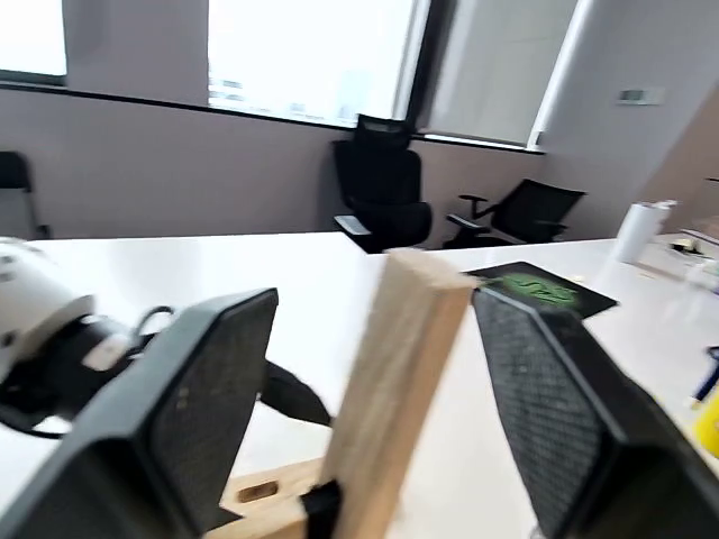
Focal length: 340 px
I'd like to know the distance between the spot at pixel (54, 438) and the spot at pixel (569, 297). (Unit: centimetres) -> About 80.0 cm apart.
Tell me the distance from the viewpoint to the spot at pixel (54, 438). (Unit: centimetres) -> The depth is 22.1 cm.
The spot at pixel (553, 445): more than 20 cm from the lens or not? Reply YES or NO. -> NO
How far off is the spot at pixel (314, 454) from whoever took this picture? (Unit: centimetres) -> That's 30.3 cm.
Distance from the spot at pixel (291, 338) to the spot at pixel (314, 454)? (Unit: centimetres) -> It's about 17.4 cm.
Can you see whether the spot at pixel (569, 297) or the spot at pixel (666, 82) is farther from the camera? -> Looks like the spot at pixel (666, 82).
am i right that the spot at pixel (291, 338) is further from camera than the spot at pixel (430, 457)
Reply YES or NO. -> YES
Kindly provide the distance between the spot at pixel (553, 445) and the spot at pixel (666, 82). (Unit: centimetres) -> The distance is about 233.0 cm.
